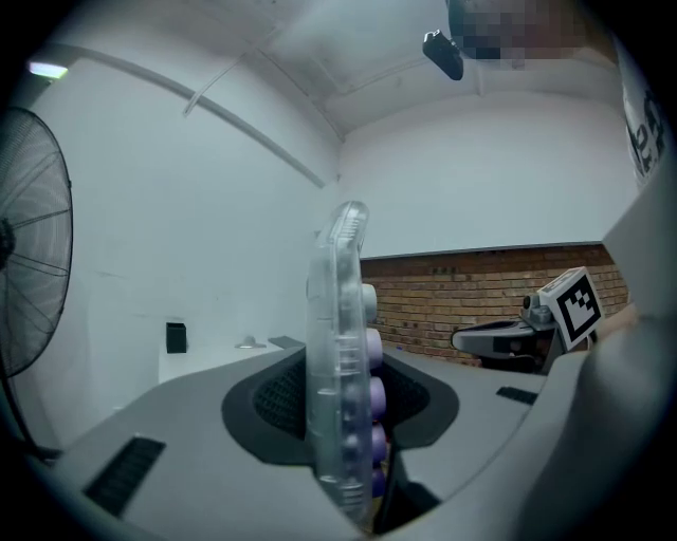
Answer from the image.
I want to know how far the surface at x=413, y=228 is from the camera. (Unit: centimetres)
123.3cm.

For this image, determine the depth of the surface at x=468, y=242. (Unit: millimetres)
992mm.

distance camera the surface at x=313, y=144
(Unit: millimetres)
1451mm.

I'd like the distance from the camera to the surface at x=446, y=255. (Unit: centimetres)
117.2cm.

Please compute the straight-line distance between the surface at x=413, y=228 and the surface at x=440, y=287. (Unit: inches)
21.1in.

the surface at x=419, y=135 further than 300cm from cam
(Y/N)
N.

